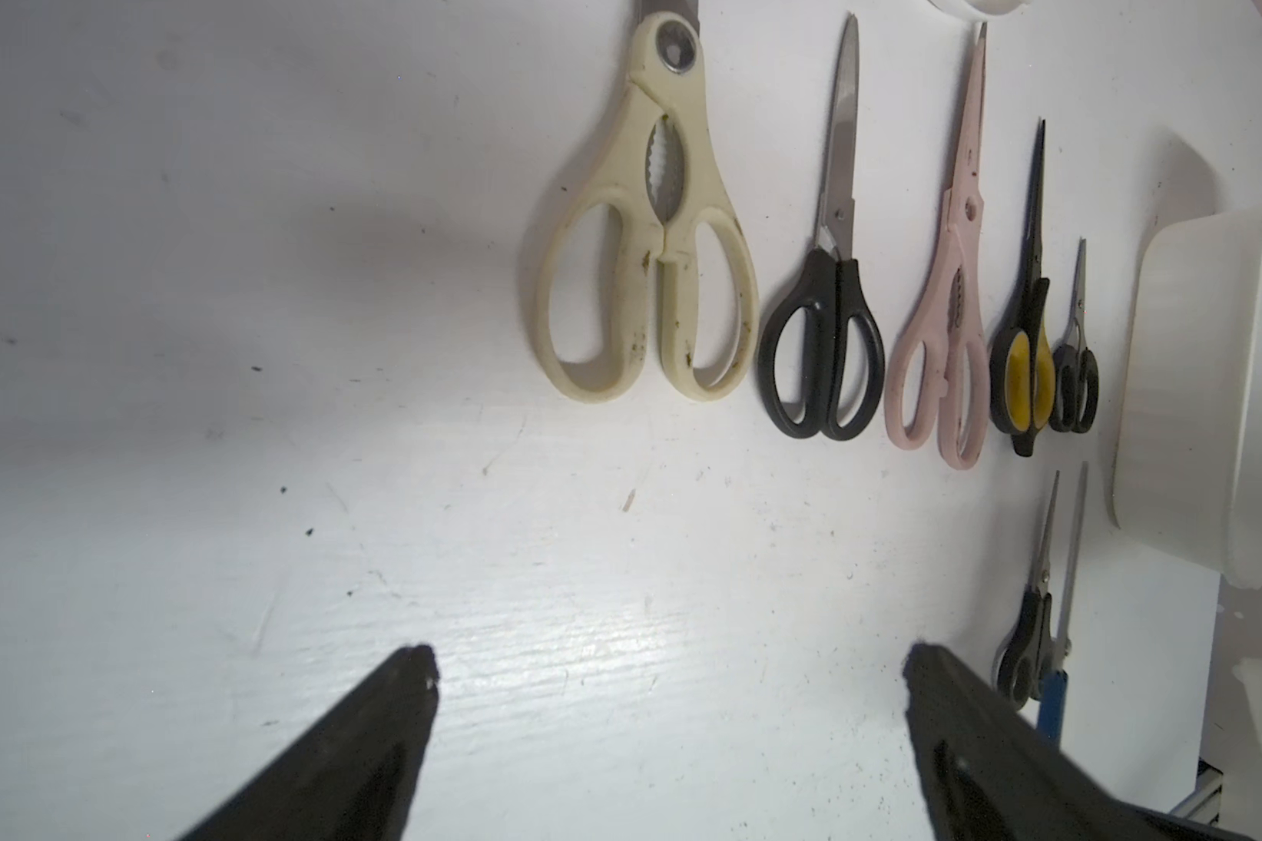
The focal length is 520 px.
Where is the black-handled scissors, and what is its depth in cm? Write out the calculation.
Pixel: (1078, 375)
Endpoints: (1072, 430), (1086, 244)
Size in the image = √((1086 - 1072)² + (430 - 244)²) = 187 px
True size ≈ 11.5 cm
Depth = focal length × true size / size in the image = 520 × 11.5 / 187 = 32.0 cm
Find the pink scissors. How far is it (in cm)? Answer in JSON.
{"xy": [945, 328], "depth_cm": 25.8}
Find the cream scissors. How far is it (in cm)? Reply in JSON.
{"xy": [663, 81], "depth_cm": 16.9}
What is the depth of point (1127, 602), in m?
0.409
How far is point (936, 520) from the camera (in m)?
0.276
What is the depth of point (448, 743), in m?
0.159
